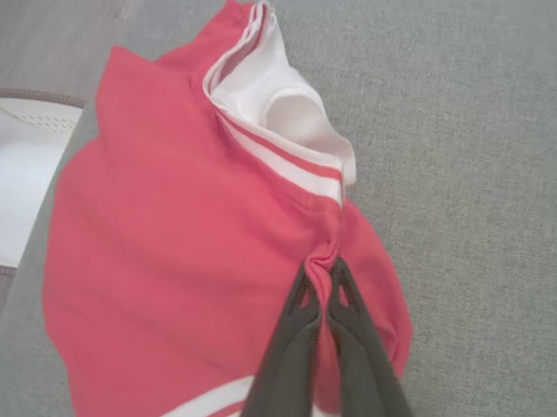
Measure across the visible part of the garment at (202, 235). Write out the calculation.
Physical size ≈ 13.5 cm
Edge pixels: (42, 292), (343, 187)
Size in the image = sqrt((343 - 42)^2 + (292 - 187)^2) = 319 px
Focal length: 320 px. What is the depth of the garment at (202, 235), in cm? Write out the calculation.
Depth = focal length * physical size / size in the image = 320 * 13.5 / 319 = 13.5 cm
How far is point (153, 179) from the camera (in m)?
0.13
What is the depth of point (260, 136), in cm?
13.1
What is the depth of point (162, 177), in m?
0.13
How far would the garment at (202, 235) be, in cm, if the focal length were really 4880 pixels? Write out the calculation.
Depth = focal length * physical size / size in the image = 4880 * 13.5 / 319 = 206.5 cm
